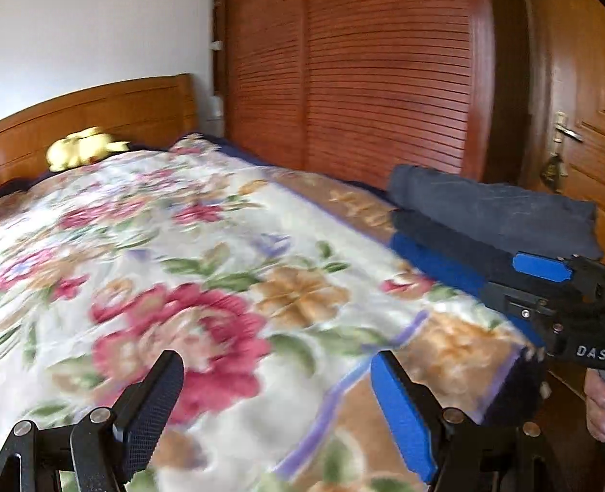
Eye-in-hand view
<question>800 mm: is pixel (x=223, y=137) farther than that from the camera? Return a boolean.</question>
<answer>true</answer>
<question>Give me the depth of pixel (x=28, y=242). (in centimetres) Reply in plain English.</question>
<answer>Pixel (x=28, y=242) is at a depth of 60.3 cm.</answer>
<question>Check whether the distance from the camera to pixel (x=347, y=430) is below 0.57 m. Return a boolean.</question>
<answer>true</answer>
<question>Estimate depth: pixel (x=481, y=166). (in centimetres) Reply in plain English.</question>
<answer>Looking through the camera, pixel (x=481, y=166) is about 61.3 cm away.</answer>
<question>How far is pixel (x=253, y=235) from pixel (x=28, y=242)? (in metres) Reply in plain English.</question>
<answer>The straight-line distance between pixel (x=253, y=235) and pixel (x=28, y=242) is 0.697 m.</answer>
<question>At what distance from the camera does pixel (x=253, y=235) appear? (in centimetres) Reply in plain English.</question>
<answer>The z-distance from the camera to pixel (x=253, y=235) is 63.2 cm.</answer>
